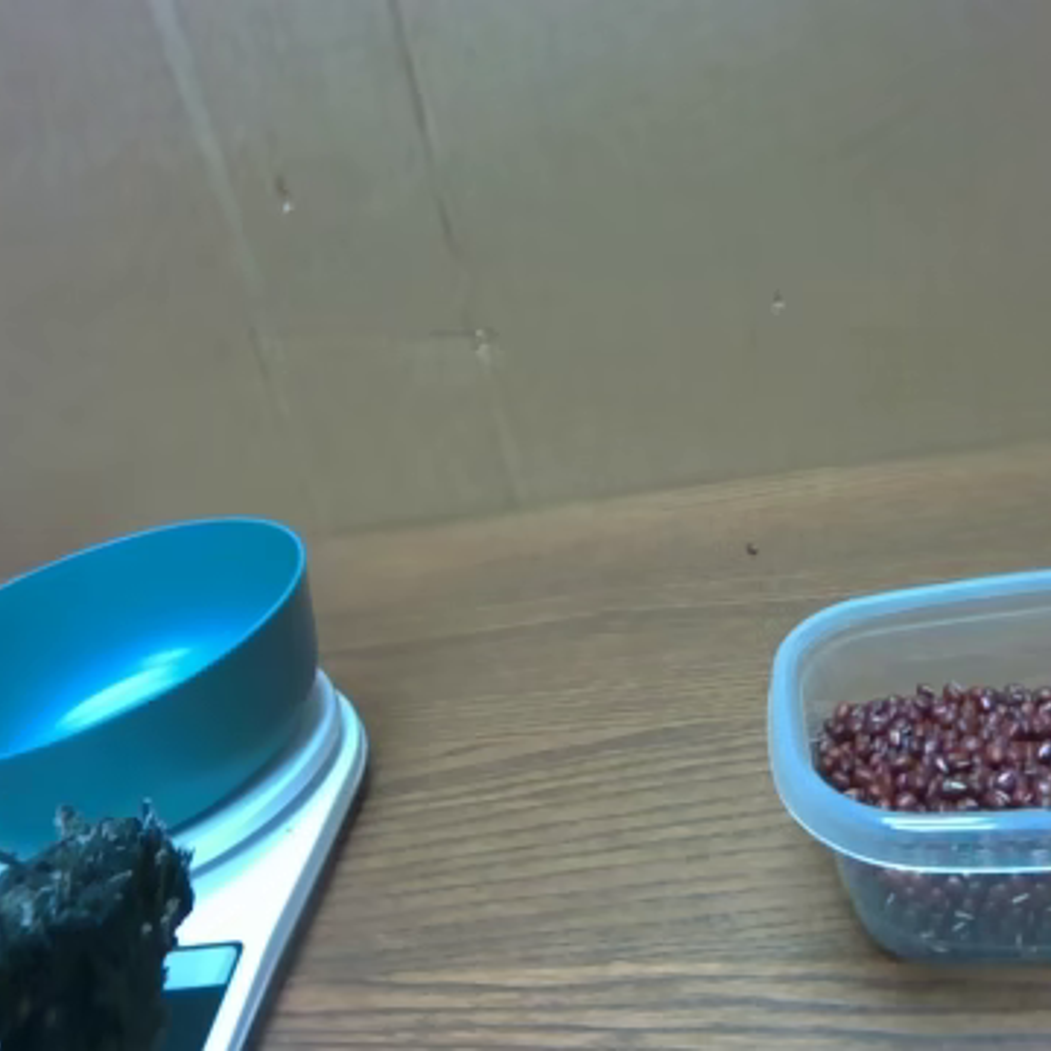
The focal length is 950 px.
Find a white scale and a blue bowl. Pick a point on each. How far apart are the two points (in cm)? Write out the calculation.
White scale: pixel (258, 842), depth ≈ 35.0 cm
Blue bowl: pixel (173, 629), depth ≈ 43.4 cm
Difference across the image ≈ 10.2 cm
Depth difference = 43.4 - 35.0 = 8.4 cm
Distance = √(difference across the image² + depth difference²) = √(10.2² + 8.4²) = 13.2 cm
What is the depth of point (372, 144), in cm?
56.0
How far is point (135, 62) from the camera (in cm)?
54.8
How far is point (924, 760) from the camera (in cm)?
29.5
